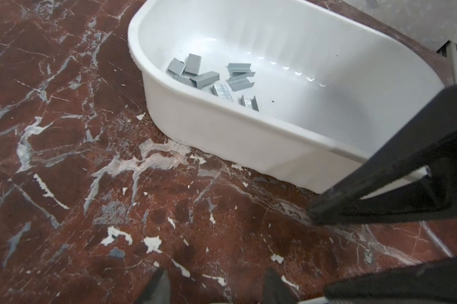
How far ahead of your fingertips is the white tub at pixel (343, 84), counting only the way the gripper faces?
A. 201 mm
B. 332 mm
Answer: A
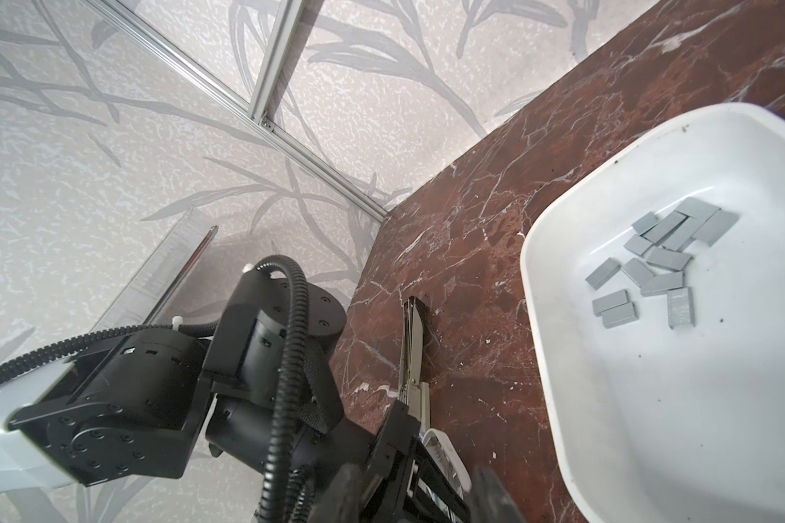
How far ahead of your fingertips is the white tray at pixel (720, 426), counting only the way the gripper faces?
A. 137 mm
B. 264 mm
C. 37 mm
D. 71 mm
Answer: D
